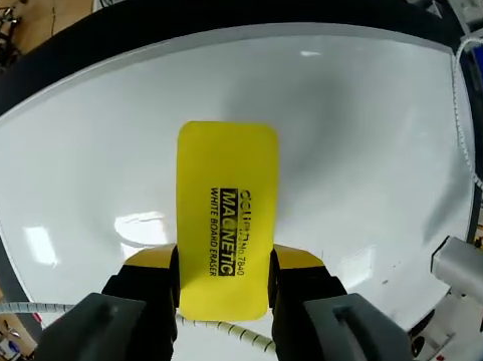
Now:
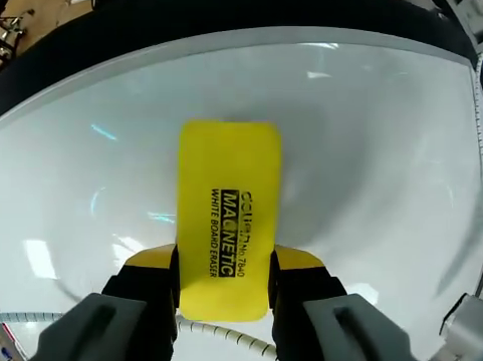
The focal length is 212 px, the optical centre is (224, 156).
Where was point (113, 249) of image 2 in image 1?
hidden
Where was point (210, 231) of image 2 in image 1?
moved
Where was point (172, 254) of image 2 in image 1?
on the gripper
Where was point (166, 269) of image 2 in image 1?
on the gripper
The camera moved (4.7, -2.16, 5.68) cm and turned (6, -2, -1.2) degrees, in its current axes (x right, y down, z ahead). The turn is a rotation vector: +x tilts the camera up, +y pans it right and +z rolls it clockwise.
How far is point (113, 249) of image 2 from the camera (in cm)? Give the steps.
In image 1: hidden, so can't triangulate
Depth by eye ≈ 12.2 cm
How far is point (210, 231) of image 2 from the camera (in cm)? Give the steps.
In image 1: it moved, so can't triangulate
Depth by eye ≈ 8.7 cm
